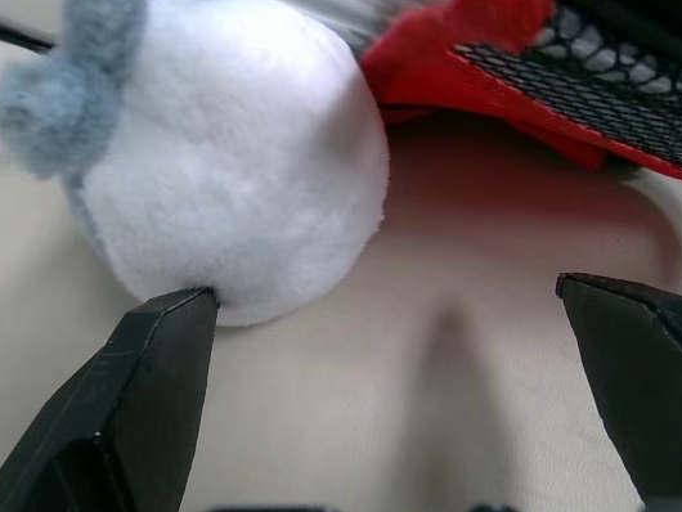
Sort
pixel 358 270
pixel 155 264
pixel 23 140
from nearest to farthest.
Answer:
pixel 23 140, pixel 155 264, pixel 358 270

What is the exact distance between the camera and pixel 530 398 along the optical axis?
12.2 cm

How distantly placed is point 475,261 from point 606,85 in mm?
70

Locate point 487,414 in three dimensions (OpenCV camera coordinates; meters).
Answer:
(0.034, 0.037, 0.119)

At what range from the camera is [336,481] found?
0.109m

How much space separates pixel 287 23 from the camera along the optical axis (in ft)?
0.329

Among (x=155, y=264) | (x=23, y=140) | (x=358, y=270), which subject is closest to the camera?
(x=23, y=140)

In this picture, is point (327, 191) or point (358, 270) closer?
point (327, 191)

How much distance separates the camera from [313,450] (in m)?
0.113

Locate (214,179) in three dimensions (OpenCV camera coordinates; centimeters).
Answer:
(-2.3, -1.4, 9.1)

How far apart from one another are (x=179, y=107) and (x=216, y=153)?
0.034ft

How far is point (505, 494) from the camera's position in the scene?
0.107m

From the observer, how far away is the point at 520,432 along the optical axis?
11.6 cm

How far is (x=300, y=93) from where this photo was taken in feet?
0.315

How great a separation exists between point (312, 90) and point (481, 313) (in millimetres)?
75

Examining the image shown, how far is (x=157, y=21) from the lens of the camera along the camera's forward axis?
3.38 inches

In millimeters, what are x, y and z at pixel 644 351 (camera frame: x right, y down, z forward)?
(47, 15, 77)

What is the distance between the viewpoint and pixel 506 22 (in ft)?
0.217

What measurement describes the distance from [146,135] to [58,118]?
0.58 inches

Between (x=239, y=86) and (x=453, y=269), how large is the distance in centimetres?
8.1

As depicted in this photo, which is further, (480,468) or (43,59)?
(480,468)

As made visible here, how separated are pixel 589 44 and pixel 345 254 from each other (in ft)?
0.217
